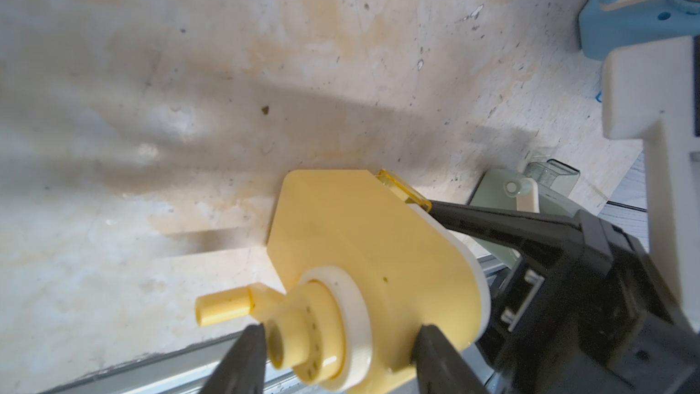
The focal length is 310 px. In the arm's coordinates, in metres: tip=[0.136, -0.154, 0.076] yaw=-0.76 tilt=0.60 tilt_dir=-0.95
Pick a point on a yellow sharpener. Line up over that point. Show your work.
Yellow sharpener: at (358, 240)
Where the gripper would land: (327, 326)
Gap right in the image ≈ 0.020 m
Gap up in the image ≈ 0.012 m
Image right, in the arm's axes = (cos(yaw), sin(yaw)) = (cos(-0.76), sin(-0.76)) = (0.725, -0.689)
Image up, in the arm's axes = (-sin(yaw), cos(yaw)) = (0.689, 0.725)
Move = gap right × image right + gap up × image up = 0.020 × (0.725, -0.689) + 0.012 × (0.689, 0.725) = (0.023, -0.005) m
Target = tip + move = (0.136, -0.154) + (0.023, -0.005) = (0.159, -0.159) m
Length of the move = √(0.023² + (-0.005)²) = 0.024 m
Lined up before moving (within 0.02 m)? 0.024 ≥ 0.02, so no
